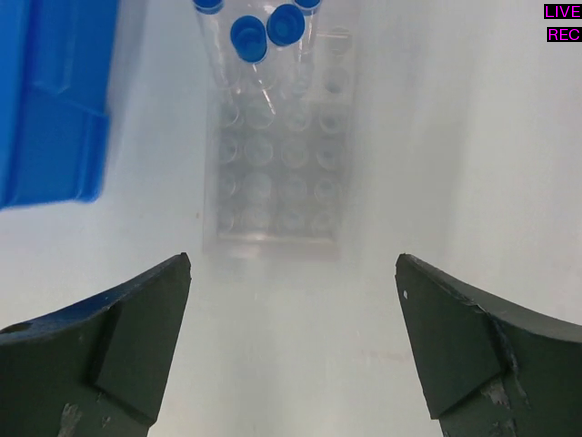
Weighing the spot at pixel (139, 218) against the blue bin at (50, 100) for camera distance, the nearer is the blue bin at (50, 100).
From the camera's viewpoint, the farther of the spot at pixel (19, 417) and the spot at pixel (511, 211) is the spot at pixel (511, 211).
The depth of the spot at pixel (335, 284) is 23.0 cm.
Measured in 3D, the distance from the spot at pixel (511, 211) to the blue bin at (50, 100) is 25.8 cm.
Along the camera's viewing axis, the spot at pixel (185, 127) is 22.1 cm out.
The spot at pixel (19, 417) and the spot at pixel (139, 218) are 17.8 cm apart.
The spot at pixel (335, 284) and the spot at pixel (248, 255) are 5.9 cm apart.
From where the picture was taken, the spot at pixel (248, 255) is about 22.9 cm away.
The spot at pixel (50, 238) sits 23.1 cm from the camera.
